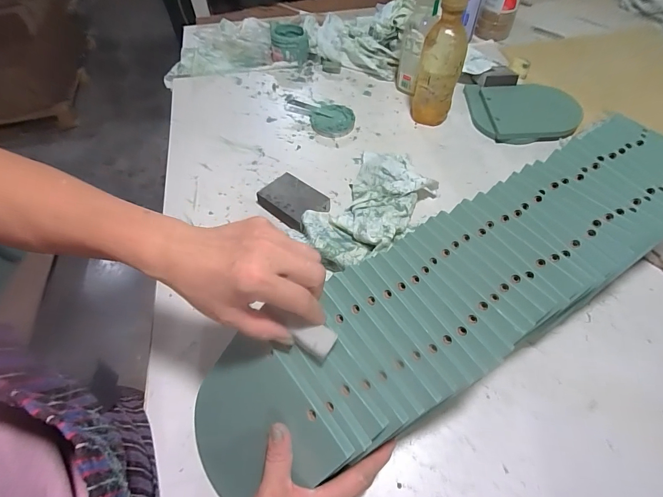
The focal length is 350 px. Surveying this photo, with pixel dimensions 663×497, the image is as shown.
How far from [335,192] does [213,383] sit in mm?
371

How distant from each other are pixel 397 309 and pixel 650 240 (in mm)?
278

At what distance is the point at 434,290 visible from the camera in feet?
1.125

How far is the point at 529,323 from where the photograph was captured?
12.51 inches

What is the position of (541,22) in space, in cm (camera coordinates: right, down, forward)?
(60.5, -64.8, 102.3)

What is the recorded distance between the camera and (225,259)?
10.03 inches

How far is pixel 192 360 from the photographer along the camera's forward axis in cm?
45.1

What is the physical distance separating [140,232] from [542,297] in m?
0.362

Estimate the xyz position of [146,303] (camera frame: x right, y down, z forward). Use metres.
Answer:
(-0.930, 0.282, 1.768)

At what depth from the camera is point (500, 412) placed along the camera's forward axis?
40.0 centimetres

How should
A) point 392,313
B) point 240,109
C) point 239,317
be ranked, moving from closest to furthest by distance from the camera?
1. point 239,317
2. point 392,313
3. point 240,109

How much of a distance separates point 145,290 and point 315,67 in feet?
4.832

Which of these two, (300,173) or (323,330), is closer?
(323,330)

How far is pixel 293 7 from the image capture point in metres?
1.015

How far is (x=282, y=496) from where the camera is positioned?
268 millimetres

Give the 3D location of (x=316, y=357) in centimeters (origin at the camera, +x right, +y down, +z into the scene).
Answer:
(-1.4, 9.7, 30.7)

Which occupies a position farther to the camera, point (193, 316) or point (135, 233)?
point (193, 316)

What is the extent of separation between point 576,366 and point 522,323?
0.189m

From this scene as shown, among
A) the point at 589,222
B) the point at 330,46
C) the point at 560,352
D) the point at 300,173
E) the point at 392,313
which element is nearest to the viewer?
the point at 392,313

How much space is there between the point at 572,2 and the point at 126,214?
1.343 metres

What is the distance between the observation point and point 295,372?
30.0cm

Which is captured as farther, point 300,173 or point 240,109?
point 240,109

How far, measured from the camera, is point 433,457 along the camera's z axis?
14.62 inches
